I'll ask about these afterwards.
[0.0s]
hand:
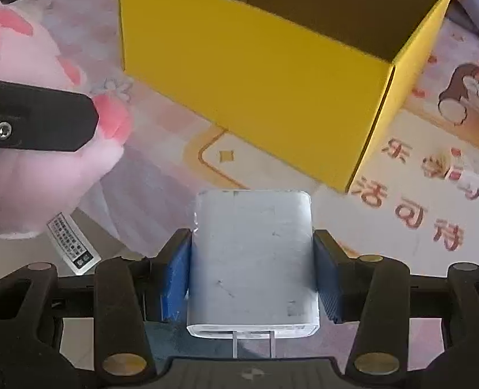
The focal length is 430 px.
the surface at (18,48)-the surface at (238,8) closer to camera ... surface at (18,48)
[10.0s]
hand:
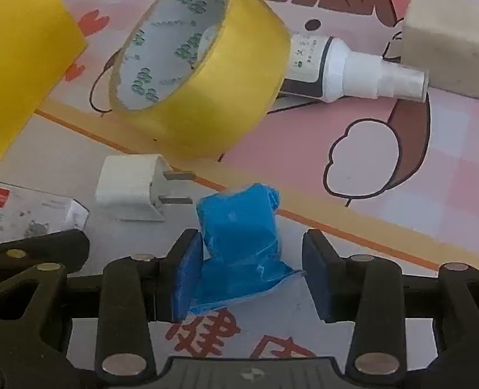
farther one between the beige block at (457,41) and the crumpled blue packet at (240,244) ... beige block
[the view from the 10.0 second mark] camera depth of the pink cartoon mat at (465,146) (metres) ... 0.183
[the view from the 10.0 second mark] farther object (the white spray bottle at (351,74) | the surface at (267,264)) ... white spray bottle at (351,74)
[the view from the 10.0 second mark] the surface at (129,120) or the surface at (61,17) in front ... surface at (129,120)
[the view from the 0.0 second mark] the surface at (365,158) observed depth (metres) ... 0.316
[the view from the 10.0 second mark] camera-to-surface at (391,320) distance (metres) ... 0.071
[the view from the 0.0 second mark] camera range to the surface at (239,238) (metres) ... 0.129
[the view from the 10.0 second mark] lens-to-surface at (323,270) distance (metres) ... 0.102
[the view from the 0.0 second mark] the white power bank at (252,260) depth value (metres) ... 0.126
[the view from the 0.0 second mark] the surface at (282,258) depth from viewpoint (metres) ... 0.127
